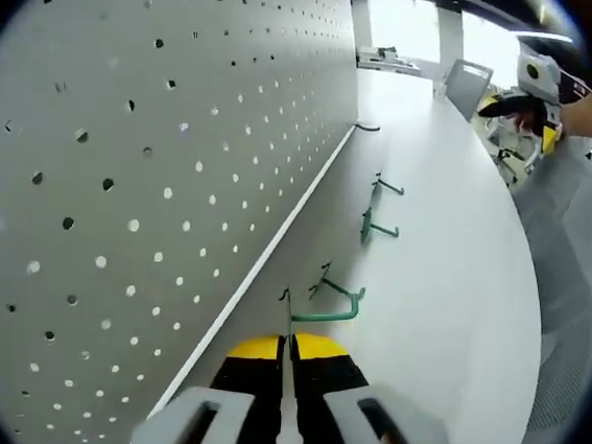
(1) Give me the depth of the white pegboard at (156,133).
Solution: Around 86 mm
(2) Give me the depth of the small black hook at (366,127).
Solution: Around 454 mm
(3) Give me the depth of the white table at (437,289).
Solution: Around 178 mm
(4) Give me the depth of pixel (237,278).
Solution: Around 188 mm
(5) Give me the depth of pixel (261,42).
Solution: Around 127 mm
(6) Give me the depth of pixel (141,153).
Solution: Around 82 mm
(7) How much distance lies between the small black hook at (366,127) and the white table at (437,289), point to point?
Solution: Around 393 mm
